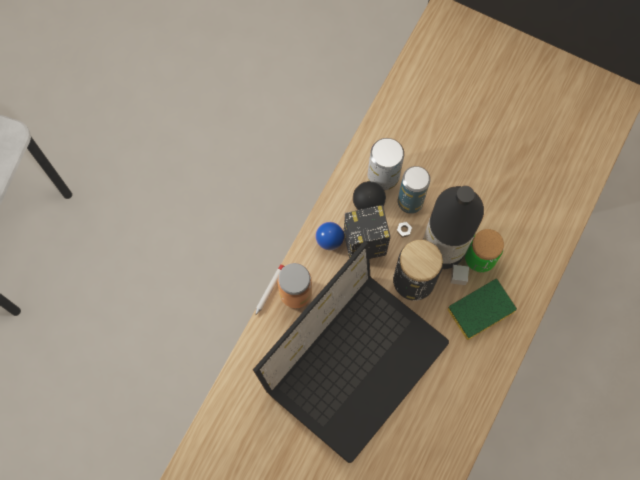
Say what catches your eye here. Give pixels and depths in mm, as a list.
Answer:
- box [367, 231]: 1758 mm
- ball [329, 236]: 1829 mm

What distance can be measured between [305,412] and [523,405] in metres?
1.069

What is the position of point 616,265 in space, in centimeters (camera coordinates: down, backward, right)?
(7.5, -276.6, 87.3)

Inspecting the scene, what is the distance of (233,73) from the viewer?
2.958 metres

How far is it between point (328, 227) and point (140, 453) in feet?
3.650

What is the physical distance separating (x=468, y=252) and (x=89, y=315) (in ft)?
4.355

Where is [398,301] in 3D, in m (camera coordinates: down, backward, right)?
(0.120, -1.834, 0.153)

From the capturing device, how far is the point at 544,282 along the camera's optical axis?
185.7 cm

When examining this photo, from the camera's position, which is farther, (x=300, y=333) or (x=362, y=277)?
(x=362, y=277)

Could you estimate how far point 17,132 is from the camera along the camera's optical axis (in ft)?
7.865

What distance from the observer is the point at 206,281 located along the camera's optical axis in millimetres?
2753

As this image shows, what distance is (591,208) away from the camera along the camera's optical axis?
190.4cm

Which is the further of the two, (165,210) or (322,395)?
(165,210)

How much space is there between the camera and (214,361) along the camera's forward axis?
2.682 meters

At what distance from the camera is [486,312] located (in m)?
1.813

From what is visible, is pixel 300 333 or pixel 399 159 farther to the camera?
pixel 399 159

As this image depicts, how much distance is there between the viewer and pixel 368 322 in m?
1.821

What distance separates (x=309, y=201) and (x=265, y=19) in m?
0.638
